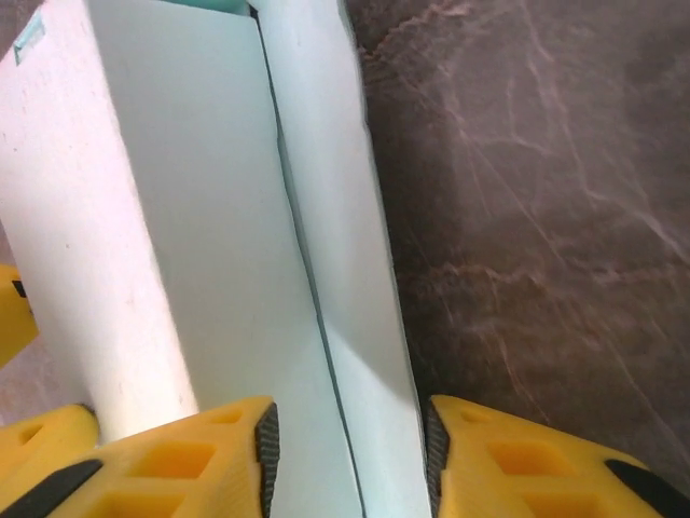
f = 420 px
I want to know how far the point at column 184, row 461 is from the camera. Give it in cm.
7.1
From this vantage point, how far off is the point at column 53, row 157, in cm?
10.0
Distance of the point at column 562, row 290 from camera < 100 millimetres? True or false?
true
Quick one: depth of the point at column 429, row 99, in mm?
83
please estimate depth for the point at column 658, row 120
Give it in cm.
6.2
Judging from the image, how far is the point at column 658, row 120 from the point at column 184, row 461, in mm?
93
